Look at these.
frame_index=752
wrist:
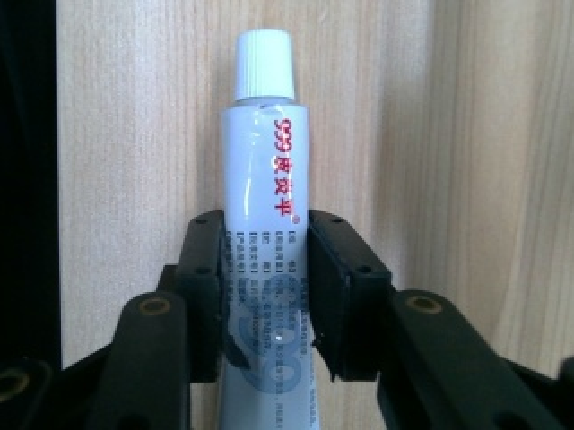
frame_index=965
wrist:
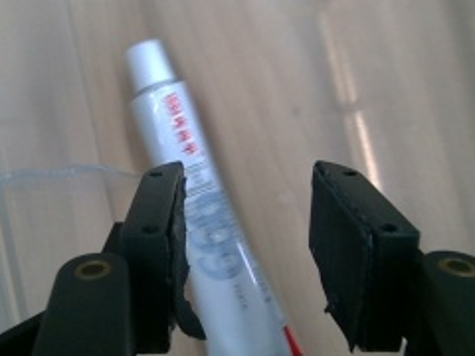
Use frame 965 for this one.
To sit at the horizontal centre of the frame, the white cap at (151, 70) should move right.
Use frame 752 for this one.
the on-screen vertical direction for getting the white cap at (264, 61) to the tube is down
